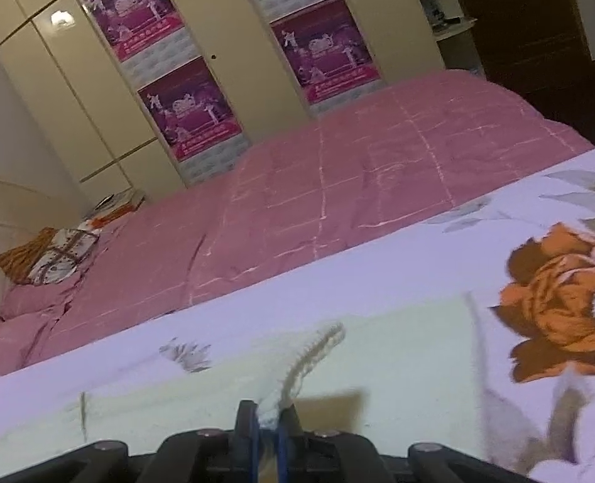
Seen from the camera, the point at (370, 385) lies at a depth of 0.24 m.
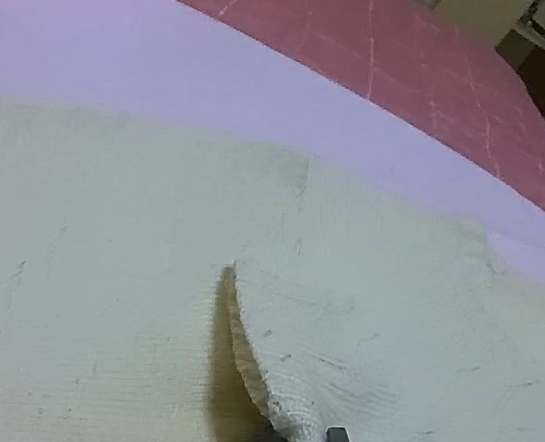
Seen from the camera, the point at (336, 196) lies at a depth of 0.22 m.
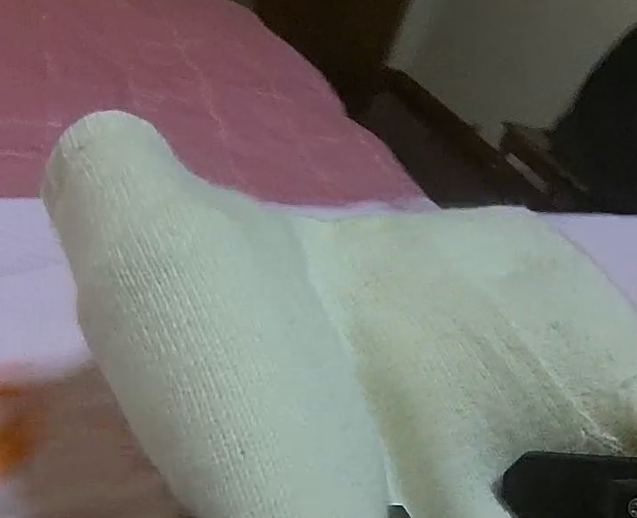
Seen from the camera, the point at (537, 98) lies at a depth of 2.78 m.
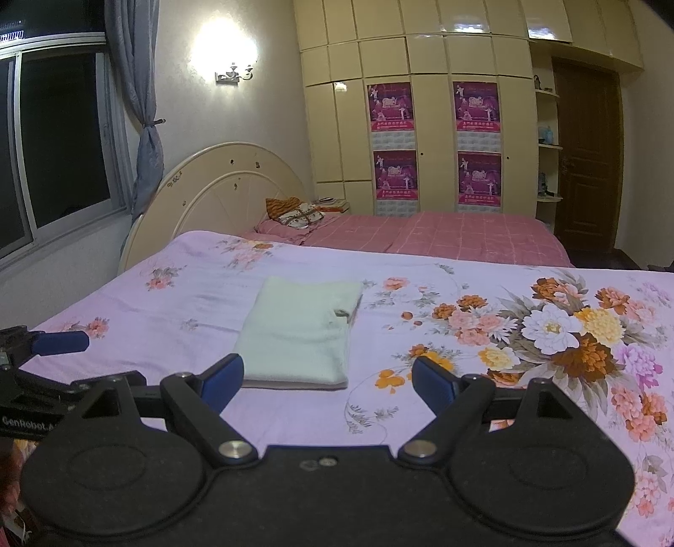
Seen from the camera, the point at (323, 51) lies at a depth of 2.29 m.
